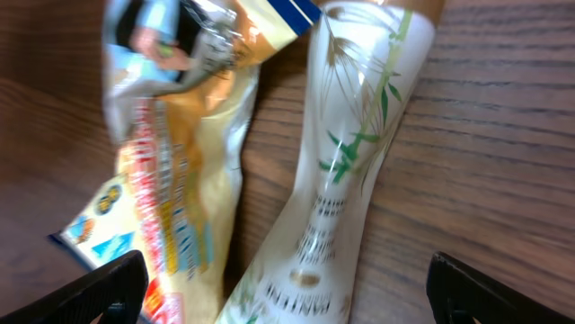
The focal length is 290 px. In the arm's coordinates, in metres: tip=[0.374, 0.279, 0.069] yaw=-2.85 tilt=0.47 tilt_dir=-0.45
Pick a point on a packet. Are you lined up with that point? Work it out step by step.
Packet: pixel (186, 46)
Going straight down, the gripper lands at: (301, 247)
Error right in the picture: about -0.041 m
Error up in the picture: about 0.074 m
Picture right, in the arm's axes = (cos(yaw), sin(yaw)) = (cos(-2.85), sin(-2.85)) = (-0.958, -0.287)
Picture up, in the arm's axes = (-sin(yaw), cos(yaw)) = (0.287, -0.958)
Move = error right * picture right + error up * picture up = -0.041 * (-0.958, -0.287) + 0.074 * (0.287, -0.958) = (0.061, -0.059) m
Target = tip + move = (0.374, 0.279) + (0.061, -0.059) = (0.435, 0.220) m
Length of the move = sqrt(0.061^2 + (-0.059)^2) = 0.085 m
Lined up (within 0.02 m)? 0.085 >= 0.02, so no
